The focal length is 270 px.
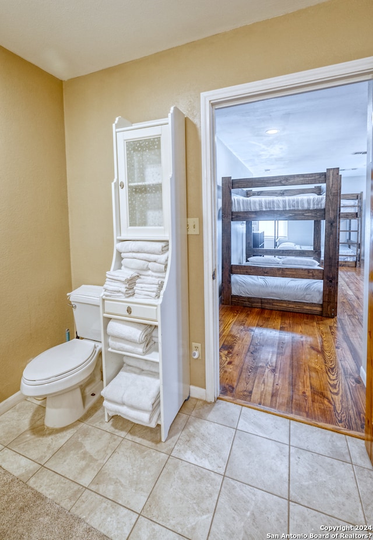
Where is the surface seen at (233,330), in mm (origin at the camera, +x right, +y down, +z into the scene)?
(572, 722, 3262)

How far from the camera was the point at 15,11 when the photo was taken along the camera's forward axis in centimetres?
143

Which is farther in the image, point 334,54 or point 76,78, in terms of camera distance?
point 76,78

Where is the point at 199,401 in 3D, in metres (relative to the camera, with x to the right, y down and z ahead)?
(0.09, 0.94, 1.94)

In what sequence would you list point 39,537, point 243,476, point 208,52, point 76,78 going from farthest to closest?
point 76,78 > point 208,52 > point 243,476 > point 39,537

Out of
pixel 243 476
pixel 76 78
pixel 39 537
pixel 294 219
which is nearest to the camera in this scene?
pixel 39 537

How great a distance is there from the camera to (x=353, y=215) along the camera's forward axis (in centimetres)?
698

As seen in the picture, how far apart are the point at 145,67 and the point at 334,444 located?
2617mm

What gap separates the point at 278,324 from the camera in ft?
11.2

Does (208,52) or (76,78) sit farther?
(76,78)

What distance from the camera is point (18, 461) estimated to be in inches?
57.9

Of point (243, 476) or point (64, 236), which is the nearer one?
point (243, 476)

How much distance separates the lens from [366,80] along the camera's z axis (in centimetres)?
142

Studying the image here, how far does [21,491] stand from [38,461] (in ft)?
0.57

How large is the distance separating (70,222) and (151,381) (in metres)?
1.43

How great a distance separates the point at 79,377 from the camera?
167 centimetres

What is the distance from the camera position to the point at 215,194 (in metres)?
1.77

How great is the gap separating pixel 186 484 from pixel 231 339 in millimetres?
1766

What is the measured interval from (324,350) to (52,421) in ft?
8.06

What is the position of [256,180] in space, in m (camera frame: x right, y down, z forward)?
(1.01, -1.28, 3.90)

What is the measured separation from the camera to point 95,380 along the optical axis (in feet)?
6.79

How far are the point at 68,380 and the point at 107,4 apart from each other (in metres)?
2.06

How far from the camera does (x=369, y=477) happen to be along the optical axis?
4.39ft
